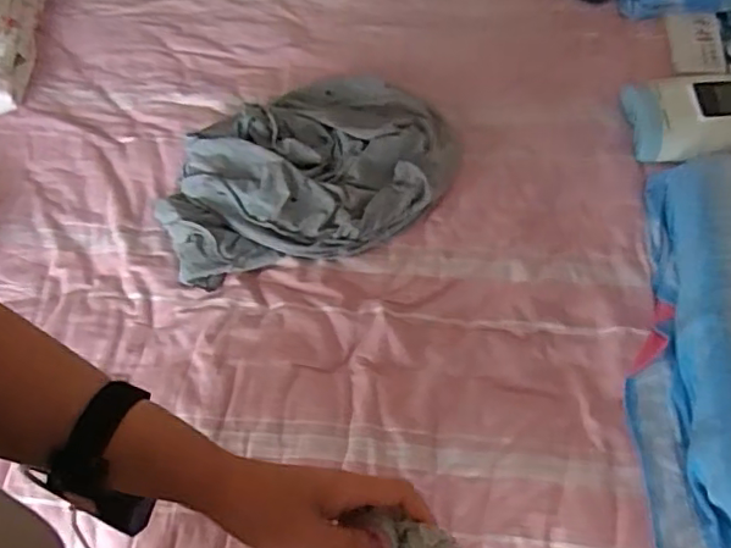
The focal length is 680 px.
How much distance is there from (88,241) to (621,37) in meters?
1.022

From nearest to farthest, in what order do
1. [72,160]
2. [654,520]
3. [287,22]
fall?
1. [654,520]
2. [72,160]
3. [287,22]

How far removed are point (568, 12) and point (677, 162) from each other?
42.8 cm

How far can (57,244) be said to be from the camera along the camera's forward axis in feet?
3.545

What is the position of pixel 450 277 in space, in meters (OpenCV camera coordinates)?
(0.130, 0.008, 1.056)

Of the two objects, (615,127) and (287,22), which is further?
(287,22)

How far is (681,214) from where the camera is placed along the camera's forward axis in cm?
106.0

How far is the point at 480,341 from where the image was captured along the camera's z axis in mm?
997

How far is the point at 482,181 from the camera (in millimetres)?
1116

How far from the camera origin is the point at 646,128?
1147 mm

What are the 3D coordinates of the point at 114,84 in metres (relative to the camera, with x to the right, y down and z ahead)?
(-0.465, -0.347, 1.263)

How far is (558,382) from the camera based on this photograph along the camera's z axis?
0.953 meters

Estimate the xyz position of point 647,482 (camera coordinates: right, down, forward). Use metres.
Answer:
(0.353, 0.264, 0.859)

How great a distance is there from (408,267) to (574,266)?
0.830 ft

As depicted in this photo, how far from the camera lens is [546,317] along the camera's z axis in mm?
1022

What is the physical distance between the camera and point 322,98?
1228 mm

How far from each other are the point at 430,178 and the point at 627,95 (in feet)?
1.202

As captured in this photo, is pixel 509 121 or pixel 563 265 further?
pixel 509 121

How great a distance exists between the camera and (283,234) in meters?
1.061

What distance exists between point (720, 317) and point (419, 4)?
83.1cm

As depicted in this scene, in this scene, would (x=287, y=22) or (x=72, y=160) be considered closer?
(x=72, y=160)

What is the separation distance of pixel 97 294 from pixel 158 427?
68.5 centimetres

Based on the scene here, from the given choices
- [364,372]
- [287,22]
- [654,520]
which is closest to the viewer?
[654,520]
